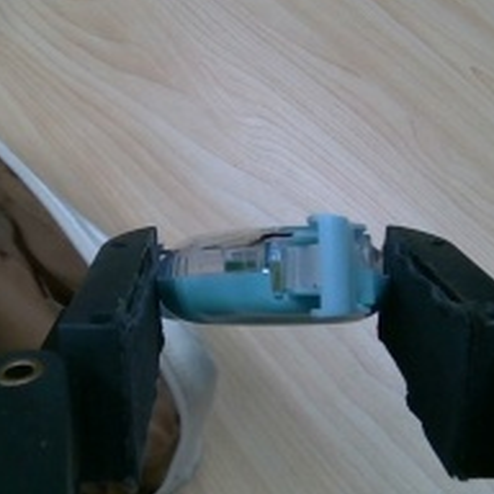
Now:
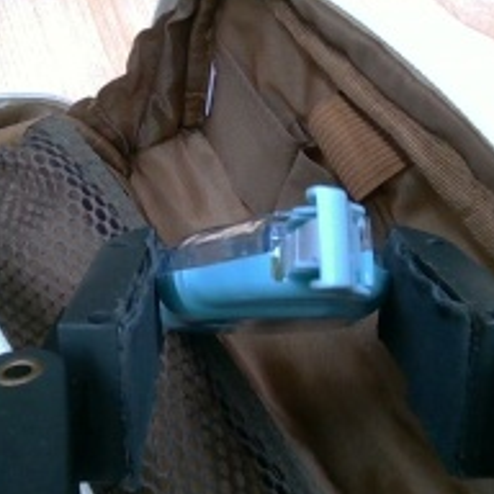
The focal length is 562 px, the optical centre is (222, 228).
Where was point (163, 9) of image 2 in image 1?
out of view
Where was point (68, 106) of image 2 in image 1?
out of view
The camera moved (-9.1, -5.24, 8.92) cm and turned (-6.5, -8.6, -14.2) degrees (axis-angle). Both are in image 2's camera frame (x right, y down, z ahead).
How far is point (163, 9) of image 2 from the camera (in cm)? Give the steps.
Match in image 1: out of view, so can't triangulate
Depth ≈ 16.9 cm
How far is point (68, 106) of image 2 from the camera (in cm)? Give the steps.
Match in image 1: out of view, so can't triangulate
Depth ≈ 18.6 cm
